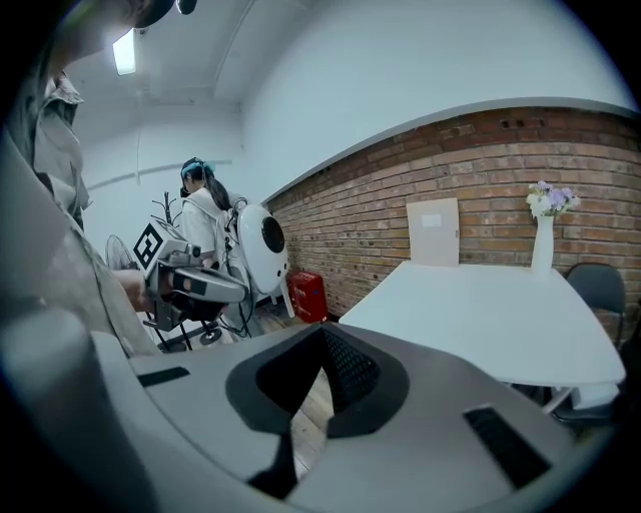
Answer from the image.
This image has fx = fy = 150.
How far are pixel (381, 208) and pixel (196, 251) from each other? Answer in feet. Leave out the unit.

3.0

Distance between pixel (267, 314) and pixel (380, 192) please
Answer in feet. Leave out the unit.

6.5

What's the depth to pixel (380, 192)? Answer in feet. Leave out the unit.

2.8

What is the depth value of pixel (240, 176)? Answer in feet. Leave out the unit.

6.3

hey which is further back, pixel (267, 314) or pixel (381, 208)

pixel (267, 314)

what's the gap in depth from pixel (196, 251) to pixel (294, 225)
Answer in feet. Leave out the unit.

4.7

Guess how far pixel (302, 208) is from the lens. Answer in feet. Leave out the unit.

4.8

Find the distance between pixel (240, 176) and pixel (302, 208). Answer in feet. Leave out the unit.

4.1

